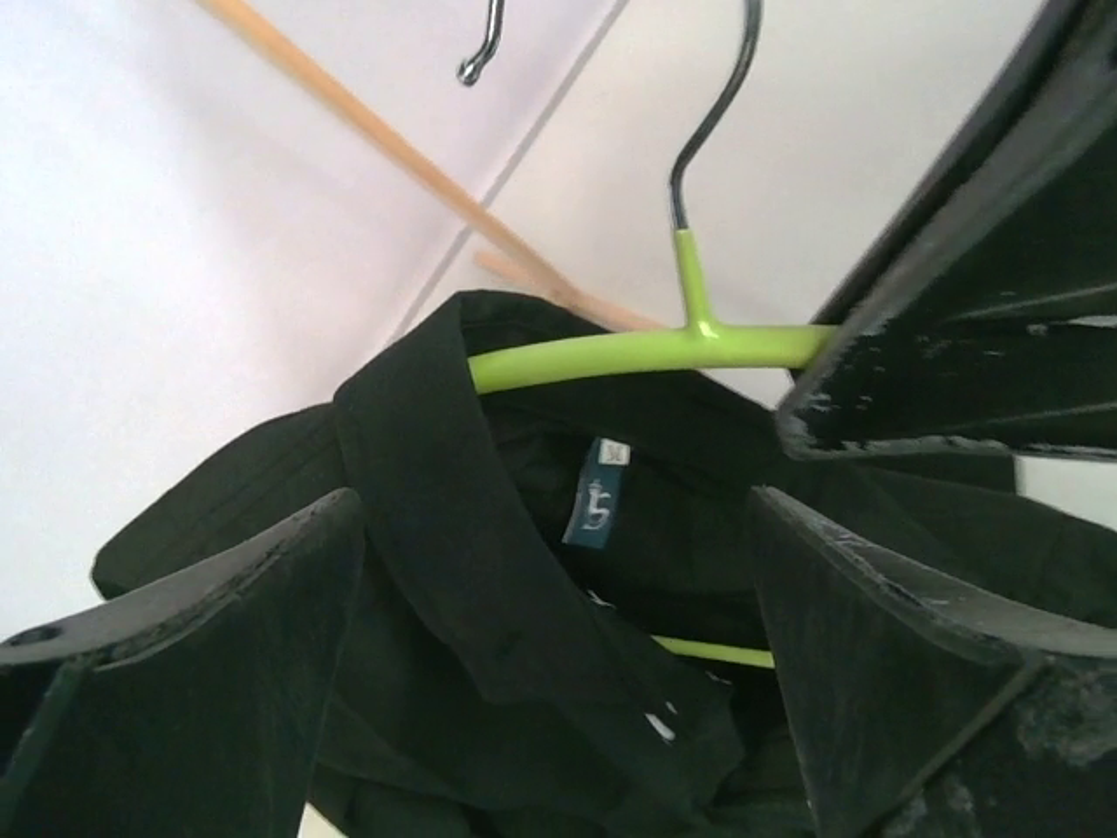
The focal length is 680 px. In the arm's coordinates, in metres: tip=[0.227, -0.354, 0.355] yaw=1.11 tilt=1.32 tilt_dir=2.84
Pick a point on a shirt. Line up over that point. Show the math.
Shirt: at (437, 559)
Spot straight below the gripper: (723, 577)
Gap right in the picture: about -0.035 m
Gap up in the picture: about -0.008 m (measured parallel to the ground, though from here the point appears above the landing spot)
Picture right, in the arm's axes = (cos(yaw), sin(yaw)) = (cos(1.11), sin(1.11)) = (0.445, 0.896)
Picture up, in the arm's axes = (-sin(yaw), cos(yaw)) = (-0.896, 0.445)
Move = gap right * picture right + gap up * picture up = -0.035 * (0.445, 0.896) + (-0.008) * (-0.896, 0.445) = (-0.008, -0.035) m
New position = tip + move = (0.227, -0.354) + (-0.008, -0.035) = (0.219, -0.389) m
Length of the move = sqrt((-0.008)^2 + (-0.035)^2) = 0.036 m
Lined up before moving (within 0.02 m)? 0.036 >= 0.02, so no
